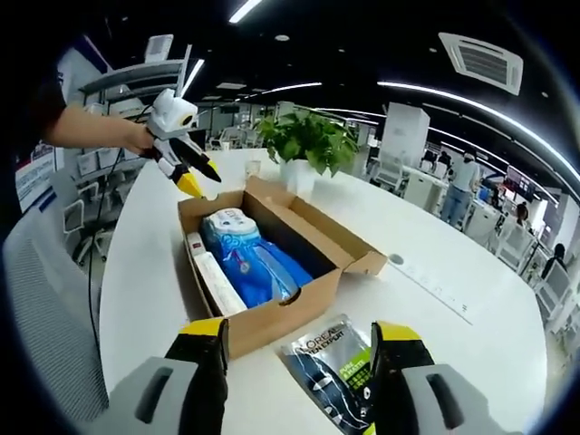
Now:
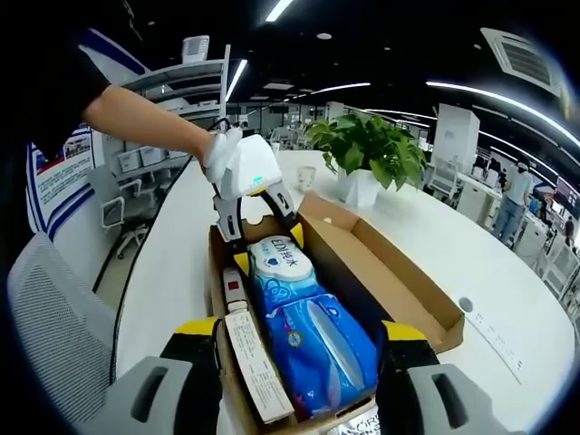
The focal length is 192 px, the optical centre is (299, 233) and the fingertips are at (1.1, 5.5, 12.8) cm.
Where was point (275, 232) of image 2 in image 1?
[227, 206]
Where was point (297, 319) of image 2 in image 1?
[246, 255]
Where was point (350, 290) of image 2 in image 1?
[286, 240]
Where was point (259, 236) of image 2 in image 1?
[215, 209]
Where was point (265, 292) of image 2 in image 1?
[222, 243]
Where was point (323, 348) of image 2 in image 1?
[266, 270]
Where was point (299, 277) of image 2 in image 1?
[247, 232]
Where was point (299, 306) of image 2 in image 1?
[247, 248]
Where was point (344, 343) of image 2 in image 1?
[282, 267]
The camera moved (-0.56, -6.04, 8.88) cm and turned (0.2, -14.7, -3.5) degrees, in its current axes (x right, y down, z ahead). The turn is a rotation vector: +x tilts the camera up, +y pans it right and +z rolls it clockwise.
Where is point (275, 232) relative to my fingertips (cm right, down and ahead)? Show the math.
Match in image 1: (227, 206)
Lens distortion: too large to triangulate
Estimated depth ≈ 33.2 cm
Right of the camera = (x - centre x) × depth / focal length = (275 - 299) × 33.2 / 192 = -4.2 cm
Down from the camera = (y - centre y) × depth / focal length = (232 - 233) × 33.2 / 192 = -0.2 cm
From the fingertips = (right, down, depth) - fingertips = (-4.2, -0.2, 33.2) - (1.1, 5.5, 12.8) = (-5.3, -5.7, 20.4) cm
Between the fingers? no
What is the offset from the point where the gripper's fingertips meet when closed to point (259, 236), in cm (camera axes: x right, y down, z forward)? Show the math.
Match in image 1: (215, 209)
Lens distortion: too large to triangulate
Estimated depth ≈ 32.4 cm
Right of the camera ≈ -6.8 cm
Down from the camera ≈ 0.7 cm
From the fingertips = (right, down, depth) - fingertips = (-6.8, 0.7, 32.4) - (1.1, 5.5, 12.8) = (-7.9, -4.8, 19.6) cm
Between the fingers? no
